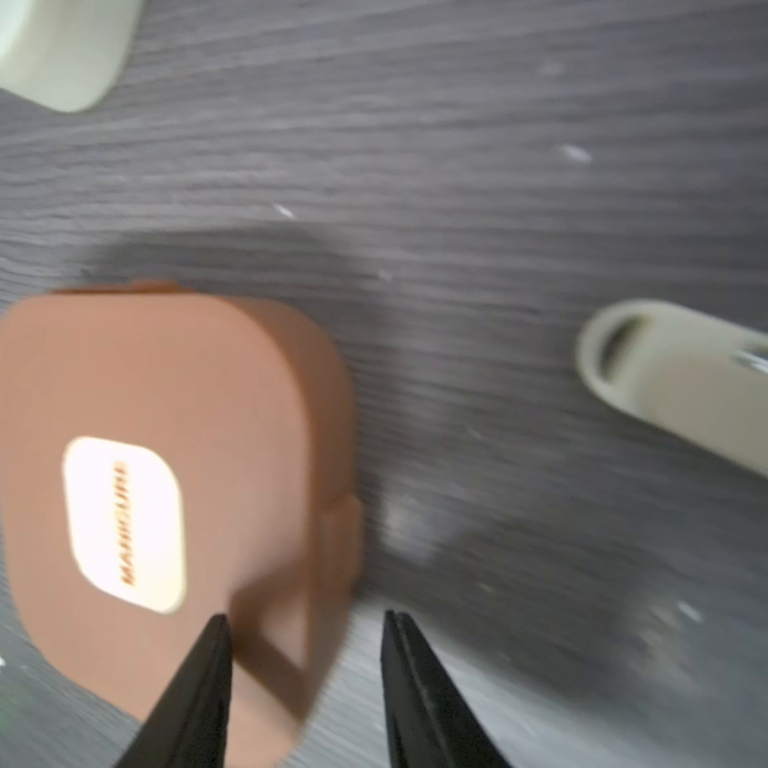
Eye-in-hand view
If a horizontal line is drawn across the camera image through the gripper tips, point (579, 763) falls below it.
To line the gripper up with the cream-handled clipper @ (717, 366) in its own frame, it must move 5.8 centimeters up.
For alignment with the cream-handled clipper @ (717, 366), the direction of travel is right.
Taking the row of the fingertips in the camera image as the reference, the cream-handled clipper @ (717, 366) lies above it.
